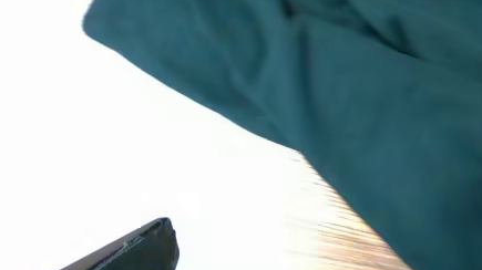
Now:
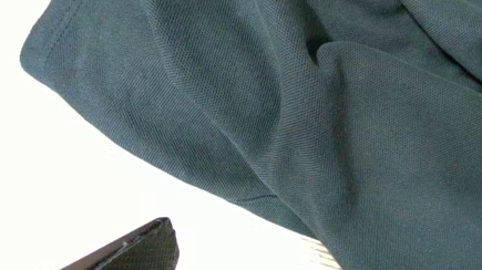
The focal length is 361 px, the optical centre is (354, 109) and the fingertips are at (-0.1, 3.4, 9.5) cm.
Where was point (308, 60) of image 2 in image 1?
[286, 25]
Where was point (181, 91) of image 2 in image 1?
[201, 43]
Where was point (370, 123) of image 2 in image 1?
[327, 66]
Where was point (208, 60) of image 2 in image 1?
[222, 22]
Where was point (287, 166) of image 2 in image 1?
[272, 92]
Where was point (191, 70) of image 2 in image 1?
[211, 27]
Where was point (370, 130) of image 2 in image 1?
[327, 70]
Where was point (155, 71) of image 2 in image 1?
[184, 29]
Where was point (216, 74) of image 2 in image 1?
[227, 31]
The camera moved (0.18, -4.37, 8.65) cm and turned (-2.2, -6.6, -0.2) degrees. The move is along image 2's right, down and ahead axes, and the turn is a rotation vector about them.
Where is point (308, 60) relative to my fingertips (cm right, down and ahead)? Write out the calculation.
Same point in image 1: (286, 25)
Lens distortion: small
Without the rotation = (286, 25) rotated by (2.2, 6.6, 0.2) degrees = (328, 11)
Disparity in y = 11 − 60 = -49 px
Pixels from centre = 11 − 109 = -98 px
Depth = (focal length × move down − pixels from centre × move ahead) ÷ disparity = (361 × (-4.37) − (-98) × 8.65) ÷ (-49) = (-1577.57 − (-847.7)) ÷ (-49) = -729.87 ÷ (-49) = 14.9 cm
Right of the camera = (x − centre x) × depth ÷ focal length = (308 − 354) × 14.9 ÷ 361 = -1.9 cm
Down from the camera = (y − centre y) × depth ÷ focal length = (60 − 109) × 14.9 ÷ 361 = -2.0 cm
Offset = (right, down, depth) − fingertips = (-1.9, -2.0, 14.9) − (-0.1, 3.4, 9.5) = (-1.8, -5.4, 5.4) cm
Between the fingers? no
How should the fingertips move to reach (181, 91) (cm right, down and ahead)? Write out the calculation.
Same point in image 1: (201, 43)
Lens distortion: small
Without the rotation = (201, 43) rotated by (2.2, 6.6, 0.2) degrees = (247, 31)
Disparity in x = 247 − 181 = 66 px
Pixels from centre = 247 − 354 = -107 px
Depth = (focal length × move right − pixels from centre × move ahead) ÷ disparity = (361 × 0.18 − (-107) × 8.65) ÷ 66 = (64.98 − (-925.55)) ÷ 66 = 990.53 ÷ 66 = 15.0 cm
Right of the camera = (x − centre x) × depth ÷ focal length = (181 − 354) × 15.0 ÷ 361 = -7.2 cm
Down from the camera = (y − centre y) × depth ÷ focal length = (91 − 109) × 15.0 ÷ 361 = -0.7 cm
Offset = (right, down, depth) − fingertips = (-7.2, -0.7, 15.0) − (-0.1, 3.4, 9.5) = (-7.1, -4.1, 5.5) cm
Between the fingers? no
